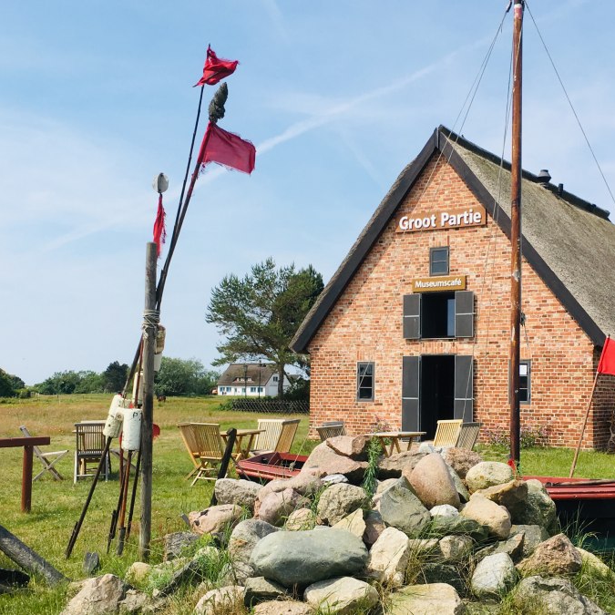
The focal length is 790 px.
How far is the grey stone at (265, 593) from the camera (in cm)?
546.1
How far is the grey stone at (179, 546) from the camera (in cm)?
660.2
